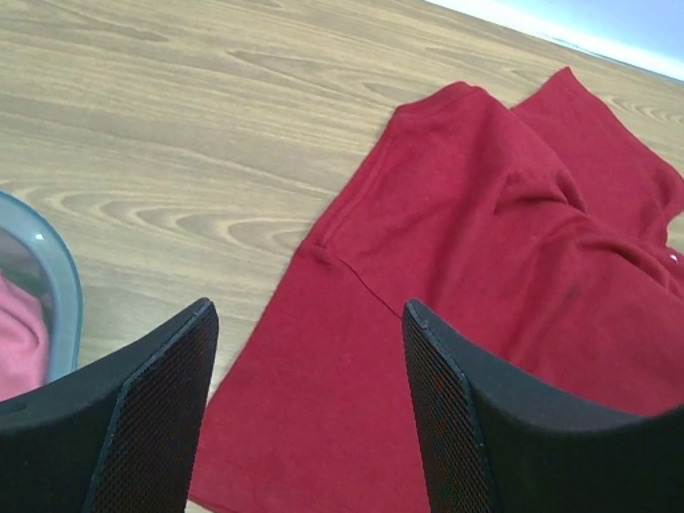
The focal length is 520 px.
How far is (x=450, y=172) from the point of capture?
1.434 feet

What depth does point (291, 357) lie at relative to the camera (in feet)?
1.144

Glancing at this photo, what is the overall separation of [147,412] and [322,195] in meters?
0.326

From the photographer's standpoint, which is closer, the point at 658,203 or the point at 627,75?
the point at 658,203

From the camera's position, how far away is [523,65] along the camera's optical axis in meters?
0.549

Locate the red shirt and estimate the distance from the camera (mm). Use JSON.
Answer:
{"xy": [499, 253], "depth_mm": 431}

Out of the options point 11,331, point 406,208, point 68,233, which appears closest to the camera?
point 11,331

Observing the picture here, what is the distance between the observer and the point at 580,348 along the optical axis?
422mm

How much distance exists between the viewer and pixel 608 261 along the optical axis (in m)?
0.460

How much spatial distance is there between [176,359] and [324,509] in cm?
24.9

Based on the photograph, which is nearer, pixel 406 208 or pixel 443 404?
pixel 443 404

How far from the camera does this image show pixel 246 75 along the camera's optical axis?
0.434 m

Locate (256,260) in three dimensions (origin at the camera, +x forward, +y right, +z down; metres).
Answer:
(0.371, -0.061, 0.003)

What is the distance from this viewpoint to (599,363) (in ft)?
1.383

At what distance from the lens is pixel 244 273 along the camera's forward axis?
36.4 centimetres

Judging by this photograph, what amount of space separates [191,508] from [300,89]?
1.072 ft

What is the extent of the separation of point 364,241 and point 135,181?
0.565 feet

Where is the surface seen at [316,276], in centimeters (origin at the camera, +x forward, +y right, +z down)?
(37.4, -1.8, 1.4)
